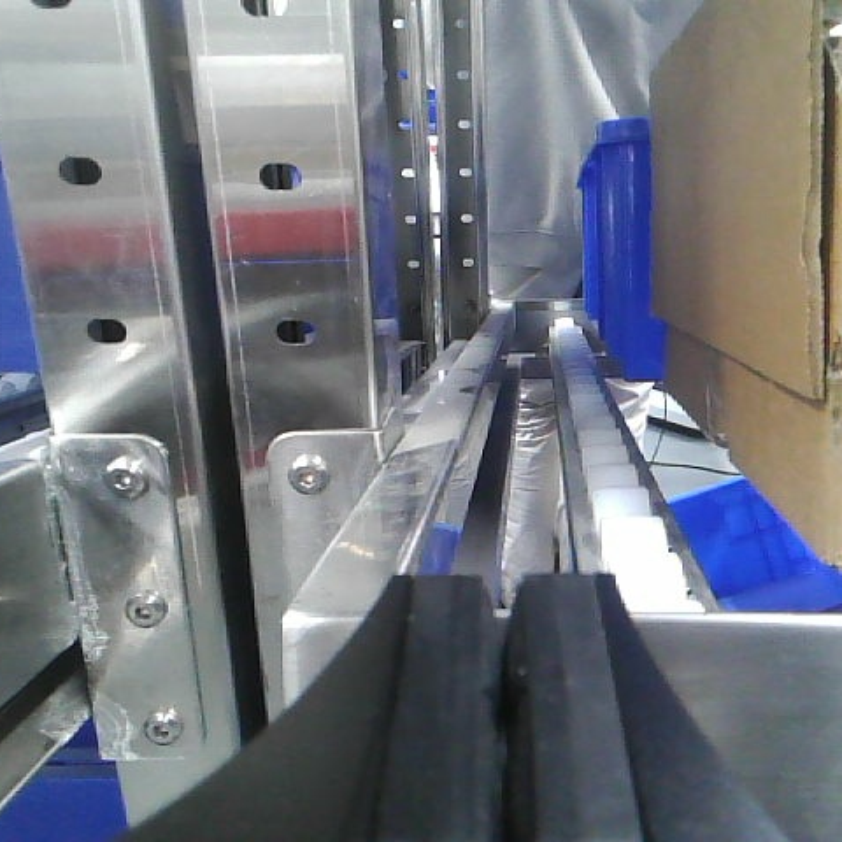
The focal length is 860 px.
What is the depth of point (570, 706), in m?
0.077
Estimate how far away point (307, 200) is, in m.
0.265
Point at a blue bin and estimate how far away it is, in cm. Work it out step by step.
Location: (614, 183)
Edge pixels: (609, 121), (630, 378)
Size in the image = √((630 - 609)² + (378 - 121)²) = 258 px
True size ≈ 18.3 cm
Depth = focal length · true size / size in the image = 860 · 18.3 / 258 = 61.0 cm
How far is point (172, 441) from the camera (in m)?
0.280
